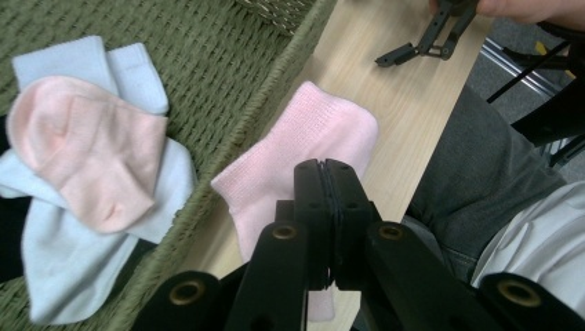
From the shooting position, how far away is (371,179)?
1.015 feet

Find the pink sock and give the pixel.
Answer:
(304, 135)

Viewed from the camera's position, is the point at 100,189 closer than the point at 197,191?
No

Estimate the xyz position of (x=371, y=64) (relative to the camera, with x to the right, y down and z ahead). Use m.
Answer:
(0.087, -0.112, 0.328)

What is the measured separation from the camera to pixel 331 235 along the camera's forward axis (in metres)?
0.083

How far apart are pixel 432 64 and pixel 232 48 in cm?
22.8

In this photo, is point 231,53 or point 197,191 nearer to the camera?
point 197,191

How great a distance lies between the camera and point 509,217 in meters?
0.404

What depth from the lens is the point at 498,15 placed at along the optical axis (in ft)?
0.902

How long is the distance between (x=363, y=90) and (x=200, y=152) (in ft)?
0.593

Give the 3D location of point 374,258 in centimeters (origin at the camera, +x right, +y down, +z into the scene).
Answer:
(1.8, 2.1, 6.7)

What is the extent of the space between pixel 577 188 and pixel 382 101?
31.1 centimetres

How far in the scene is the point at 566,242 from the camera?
334mm

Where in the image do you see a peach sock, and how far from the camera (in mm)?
[83, 151], 214 mm

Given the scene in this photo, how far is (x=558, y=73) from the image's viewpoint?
129.8 centimetres

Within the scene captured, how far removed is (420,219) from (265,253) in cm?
45.7

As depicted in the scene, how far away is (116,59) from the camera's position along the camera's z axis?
0.255 m

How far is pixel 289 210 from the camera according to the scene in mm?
90

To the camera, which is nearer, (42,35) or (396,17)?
(42,35)
